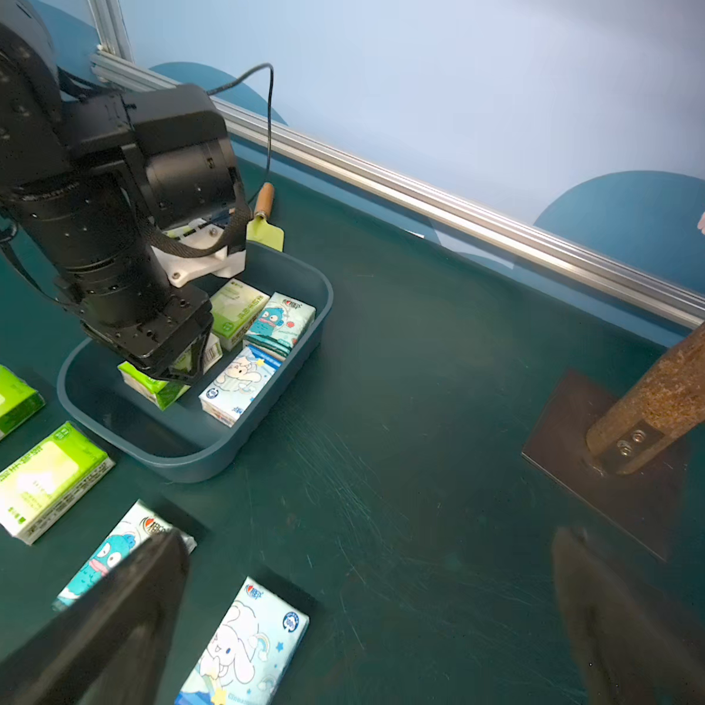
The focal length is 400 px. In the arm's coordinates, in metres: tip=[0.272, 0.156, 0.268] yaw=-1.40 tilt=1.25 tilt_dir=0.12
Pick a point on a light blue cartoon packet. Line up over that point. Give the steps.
Light blue cartoon packet: at (242, 664)
Spot straight below the gripper: (317, 685)
Gap right in the image: about -0.052 m
Gap up in the image: about 0.007 m
Image right, in the arm's axes = (cos(yaw), sin(yaw)) = (cos(-1.40), sin(-1.40)) = (0.170, -0.985)
Image up, in the arm's axes = (-sin(yaw), cos(yaw)) = (0.985, 0.170)
Move = gap right * image right + gap up * image up = -0.052 * (0.170, -0.985) + 0.007 * (0.985, 0.170) = (-0.002, 0.052) m
Goal = tip + move = (0.272, 0.156) + (-0.002, 0.052) = (0.270, 0.208) m
Length of the move = sqrt((-0.002)^2 + 0.052^2) = 0.052 m
Already lined up (within 0.02 m)? 0.052 >= 0.02, so no
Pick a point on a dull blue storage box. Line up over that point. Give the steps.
Dull blue storage box: at (180, 442)
Spot straight below the gripper: (317, 685)
Gap right in the image: about -0.142 m
Gap up in the image: about 0.160 m
Image right, in the arm's axes = (cos(yaw), sin(yaw)) = (cos(-1.40), sin(-1.40)) = (0.170, -0.985)
Image up, in the arm's axes = (-sin(yaw), cos(yaw)) = (0.985, 0.170)
Move = gap right * image right + gap up * image up = -0.142 * (0.170, -0.985) + 0.160 * (0.985, 0.170) = (0.133, 0.167) m
Goal = tip + move = (0.272, 0.156) + (0.133, 0.167) = (0.405, 0.323) m
Length of the move = sqrt(0.133^2 + 0.167^2) = 0.213 m
Already lined up (within 0.02 m)? 0.213 >= 0.02, so no
